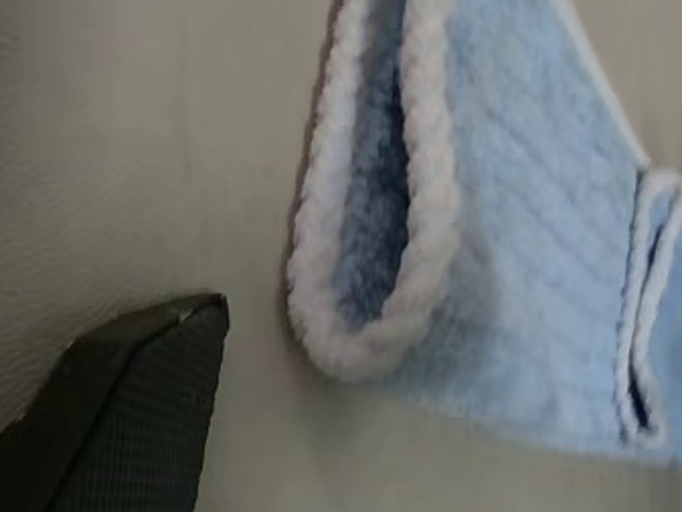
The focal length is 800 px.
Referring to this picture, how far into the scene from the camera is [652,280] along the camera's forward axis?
0.262m

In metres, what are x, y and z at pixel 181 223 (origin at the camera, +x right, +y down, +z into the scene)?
(-0.019, -0.004, 0.101)

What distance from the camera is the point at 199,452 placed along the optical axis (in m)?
0.088

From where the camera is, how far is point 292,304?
0.374 feet

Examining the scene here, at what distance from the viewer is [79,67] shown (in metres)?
0.088

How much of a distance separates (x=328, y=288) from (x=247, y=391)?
0.059 feet

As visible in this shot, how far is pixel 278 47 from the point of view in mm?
114

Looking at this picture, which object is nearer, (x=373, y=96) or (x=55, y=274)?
(x=55, y=274)

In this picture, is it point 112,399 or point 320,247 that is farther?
point 320,247

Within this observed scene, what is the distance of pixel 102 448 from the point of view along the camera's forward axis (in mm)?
68

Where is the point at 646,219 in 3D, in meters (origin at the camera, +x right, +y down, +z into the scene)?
(0.102, -0.012, 0.259)

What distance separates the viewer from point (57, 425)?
0.068 meters

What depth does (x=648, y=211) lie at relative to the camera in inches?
10.24

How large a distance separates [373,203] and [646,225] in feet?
0.550

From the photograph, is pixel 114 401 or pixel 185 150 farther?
pixel 185 150

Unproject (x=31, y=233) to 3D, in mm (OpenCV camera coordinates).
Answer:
(-32, -2, 85)

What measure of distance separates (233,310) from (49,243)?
0.028 m

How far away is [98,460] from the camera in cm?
6.7
